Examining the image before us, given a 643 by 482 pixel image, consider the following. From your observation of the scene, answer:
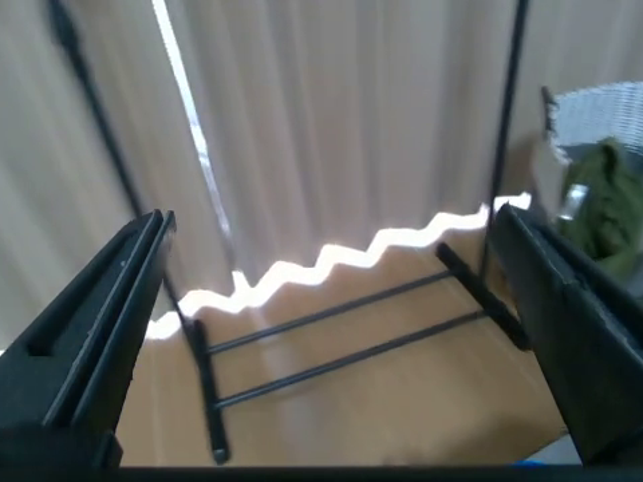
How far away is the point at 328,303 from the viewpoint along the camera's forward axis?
1.193 m

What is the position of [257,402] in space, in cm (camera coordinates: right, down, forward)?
(-14.7, 36.6, 98.6)

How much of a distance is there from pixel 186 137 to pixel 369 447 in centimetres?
75.8

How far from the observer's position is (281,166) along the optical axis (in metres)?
1.059

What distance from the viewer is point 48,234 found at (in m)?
0.939

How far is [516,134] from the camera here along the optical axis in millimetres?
1278

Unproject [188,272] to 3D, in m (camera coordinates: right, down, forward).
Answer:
(-0.358, 0.083, 1.145)

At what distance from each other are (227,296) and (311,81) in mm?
623

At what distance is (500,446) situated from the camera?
34.97 inches

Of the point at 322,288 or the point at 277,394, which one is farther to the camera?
the point at 322,288

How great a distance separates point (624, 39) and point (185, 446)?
1528 millimetres

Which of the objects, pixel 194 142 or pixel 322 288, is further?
pixel 322 288

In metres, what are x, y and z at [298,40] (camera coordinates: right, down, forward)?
(-0.051, -0.416, 0.901)

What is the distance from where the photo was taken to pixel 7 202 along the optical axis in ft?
2.838

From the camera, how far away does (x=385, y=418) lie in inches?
37.24

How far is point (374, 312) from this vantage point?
1156 mm

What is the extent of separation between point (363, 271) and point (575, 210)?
1.981 feet

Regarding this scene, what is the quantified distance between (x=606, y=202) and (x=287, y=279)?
0.786 metres

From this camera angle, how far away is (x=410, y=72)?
3.409ft

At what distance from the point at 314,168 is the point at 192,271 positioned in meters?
0.421

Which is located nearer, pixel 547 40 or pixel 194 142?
pixel 194 142
